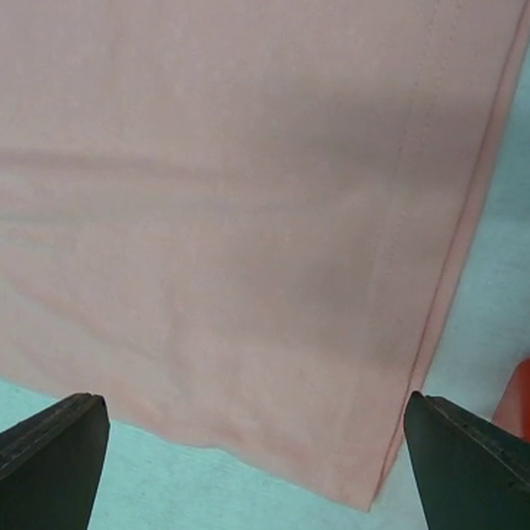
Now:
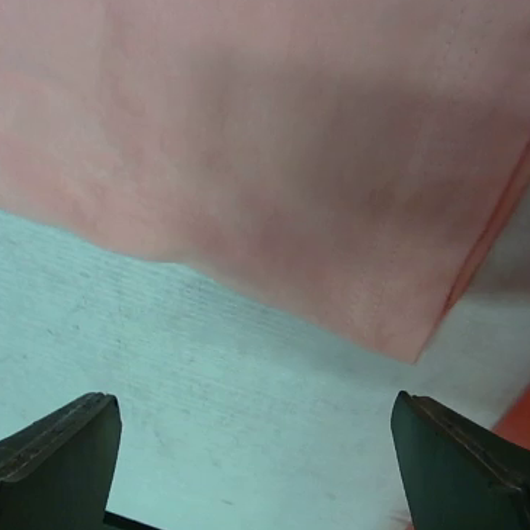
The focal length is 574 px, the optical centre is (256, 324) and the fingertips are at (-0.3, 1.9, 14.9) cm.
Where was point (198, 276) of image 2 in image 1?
[221, 463]
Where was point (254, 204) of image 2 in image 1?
[259, 418]
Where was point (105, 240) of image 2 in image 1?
[165, 435]
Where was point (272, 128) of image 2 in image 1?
[266, 379]
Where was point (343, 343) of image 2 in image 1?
[319, 500]
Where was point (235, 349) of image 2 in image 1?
[249, 507]
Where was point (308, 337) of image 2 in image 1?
[296, 497]
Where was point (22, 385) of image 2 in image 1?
out of view
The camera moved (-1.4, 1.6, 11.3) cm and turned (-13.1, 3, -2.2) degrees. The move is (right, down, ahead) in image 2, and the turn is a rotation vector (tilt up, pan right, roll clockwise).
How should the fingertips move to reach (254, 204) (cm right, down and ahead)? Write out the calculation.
Same point in image 1: (259, 418)
Lens distortion: small
With the camera's turn undone = (259, 418) rotated by (13.1, -3, 2.2) degrees = (228, 285)
Parallax in y = 285 - 204 = 81 px
Pixels from centre = 285 - 324 = -39 px
Depth = (focal length * move down - pixels from centre * move ahead) / parallax = (574 * 1.6 - (-39) * 11.3) / 81 = (918.4 - (-440.7)) / 81 = 1359.1 / 81 = 16.8 cm
Right of the camera = (x - centre x) * depth / focal length = (254 - 256) * 16.8 / 574 = -0.1 cm
Down from the camera = (y - centre y) * depth / focal length = (204 - 324) * 16.8 / 574 = -3.5 cm
Offset = (right, down, depth) - fingertips = (-0.1, -3.5, 16.8) - (-0.3, 1.9, 14.9) = (0.2, -5.4, 1.9) cm
Between the fingers? no
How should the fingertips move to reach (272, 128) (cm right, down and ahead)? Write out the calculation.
Same point in image 1: (266, 379)
Lens distortion: small
With the camera's turn undone = (266, 379) rotated by (13.1, -3, 2.2) degrees = (236, 247)
Parallax in y = 247 - 128 = 119 px
Pixels from centre = 247 - 324 = -77 px
Depth = (focal length * move down - pixels from centre * move ahead) / parallax = (574 * 1.6 - (-77) * 11.3) / 119 = (918.4 - (-870.1)) / 119 = 1788.5 / 119 = 15.0 cm
Right of the camera = (x - centre x) * depth / focal length = (272 - 256) * 15.0 / 574 = 0.4 cm
Down from the camera = (y - centre y) * depth / focal length = (128 - 324) * 15.0 / 574 = -5.1 cm
Offset = (right, down, depth) - fingertips = (0.4, -5.1, 15.0) - (-0.3, 1.9, 14.9) = (0.7, -7.0, 0.1) cm
Between the fingers? no
